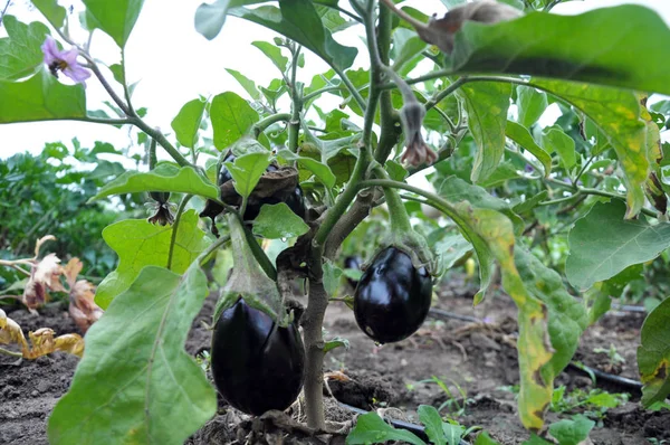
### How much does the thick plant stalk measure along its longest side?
At full length, the thick plant stalk measures close to 17.3cm.

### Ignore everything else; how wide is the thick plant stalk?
The real-world width of the thick plant stalk is close to 2.2cm.

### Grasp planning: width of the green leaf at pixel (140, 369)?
The green leaf at pixel (140, 369) is roughly 13.7cm across.

